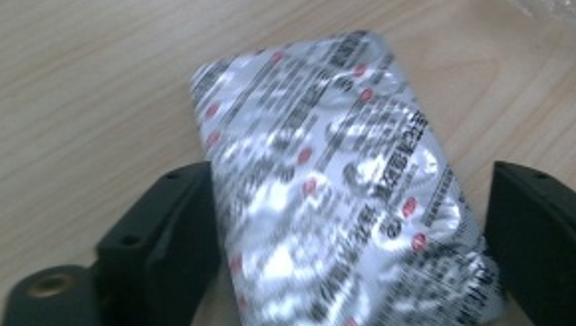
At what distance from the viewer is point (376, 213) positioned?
9.9 cm

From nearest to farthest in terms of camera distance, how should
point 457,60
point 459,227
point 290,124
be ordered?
1. point 459,227
2. point 290,124
3. point 457,60

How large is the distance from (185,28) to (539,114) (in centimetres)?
11.2

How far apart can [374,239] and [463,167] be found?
1.46 inches

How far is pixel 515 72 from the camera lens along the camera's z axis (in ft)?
0.421

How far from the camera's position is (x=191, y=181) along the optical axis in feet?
0.272

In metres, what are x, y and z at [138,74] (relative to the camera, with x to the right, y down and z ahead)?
(-0.046, -0.027, 0.134)

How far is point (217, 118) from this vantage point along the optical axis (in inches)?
4.56

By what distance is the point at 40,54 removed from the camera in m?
0.140

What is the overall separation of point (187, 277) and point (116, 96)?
0.246ft

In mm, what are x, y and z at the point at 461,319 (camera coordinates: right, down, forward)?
(38, 35, 93)

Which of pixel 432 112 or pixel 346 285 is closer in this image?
pixel 346 285

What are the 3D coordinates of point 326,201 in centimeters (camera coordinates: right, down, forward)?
(0.9, 0.9, 10.1)

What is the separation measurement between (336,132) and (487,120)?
4.8 cm

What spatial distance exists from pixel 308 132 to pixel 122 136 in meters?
0.055

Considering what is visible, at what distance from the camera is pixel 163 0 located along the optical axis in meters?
0.149

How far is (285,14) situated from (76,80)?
2.69 inches

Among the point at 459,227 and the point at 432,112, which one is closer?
the point at 459,227

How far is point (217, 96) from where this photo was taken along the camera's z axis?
4.68 inches

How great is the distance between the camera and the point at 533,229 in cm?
7.5

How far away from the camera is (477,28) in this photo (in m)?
0.137

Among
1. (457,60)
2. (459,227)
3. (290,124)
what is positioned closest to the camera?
(459,227)

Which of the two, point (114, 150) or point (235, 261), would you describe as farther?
point (114, 150)
